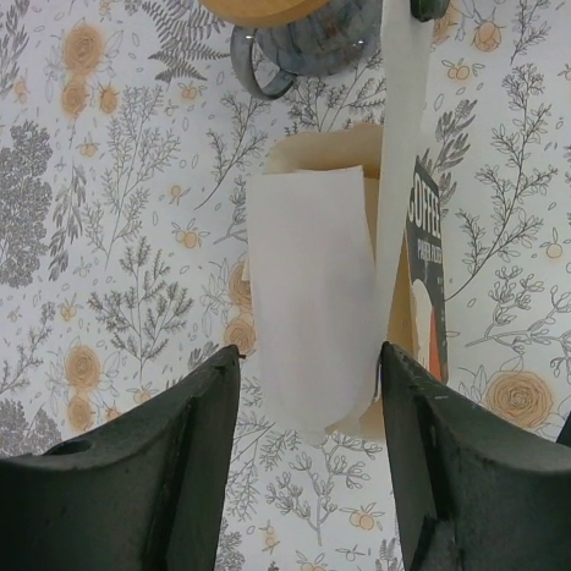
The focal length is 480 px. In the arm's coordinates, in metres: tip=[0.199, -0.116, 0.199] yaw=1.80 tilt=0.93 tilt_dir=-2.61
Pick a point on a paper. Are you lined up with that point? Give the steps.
Paper: pixel (312, 272)
Where the gripper would land if lowered vertically: (333, 350)
Gap right in the image ≈ -0.006 m
Gap up in the image ≈ 0.028 m
Image right, in the arm's axes = (cos(yaw), sin(yaw)) = (cos(1.80), sin(1.80)) = (-0.227, 0.974)
Image up, in the arm's axes = (-sin(yaw), cos(yaw)) = (-0.974, -0.227)
Move = gap right × image right + gap up × image up = -0.006 × (-0.227, 0.974) + 0.028 × (-0.974, -0.227) = (-0.026, -0.012) m
New position = tip + move = (0.199, -0.116) + (-0.026, -0.012) = (0.173, -0.128) m
Length of the move = √((-0.026)² + (-0.012)²) = 0.029 m
Lined up (within 0.02 m)? 0.029 ≥ 0.02, so no
